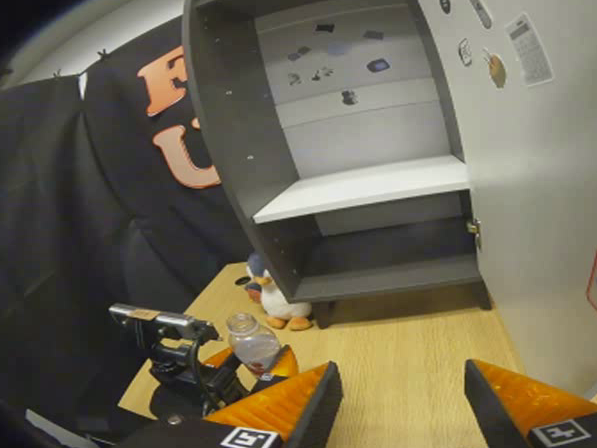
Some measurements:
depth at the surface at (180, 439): 6.3 cm
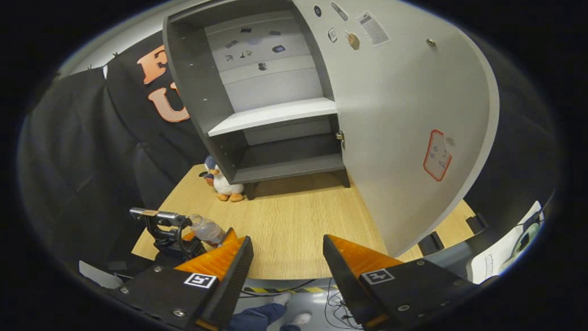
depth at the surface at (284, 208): 53.6 cm
